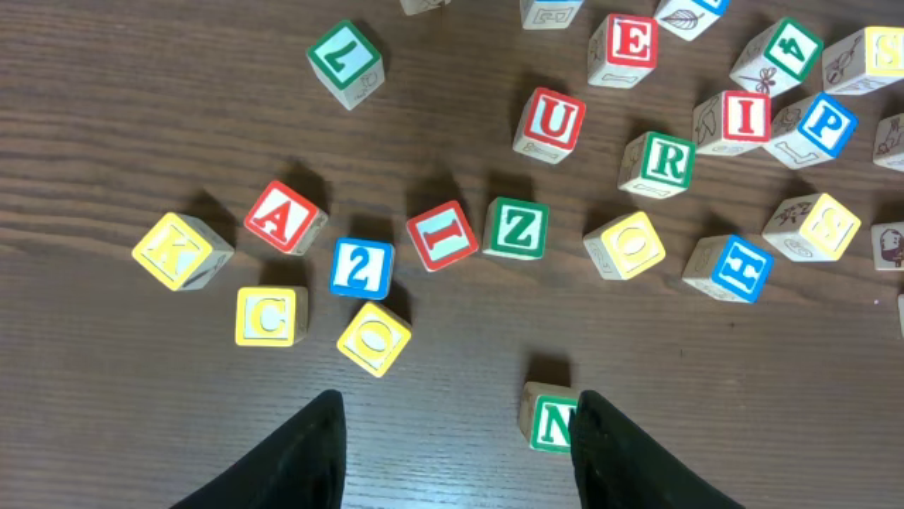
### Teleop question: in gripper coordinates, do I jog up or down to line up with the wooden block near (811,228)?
down

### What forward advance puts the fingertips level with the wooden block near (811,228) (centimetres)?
17.5 centimetres

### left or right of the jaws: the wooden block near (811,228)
right

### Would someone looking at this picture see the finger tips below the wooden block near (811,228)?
yes

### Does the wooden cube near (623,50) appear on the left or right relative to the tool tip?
right

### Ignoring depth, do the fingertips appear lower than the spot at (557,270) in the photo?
yes

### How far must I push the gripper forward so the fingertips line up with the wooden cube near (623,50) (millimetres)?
214 millimetres

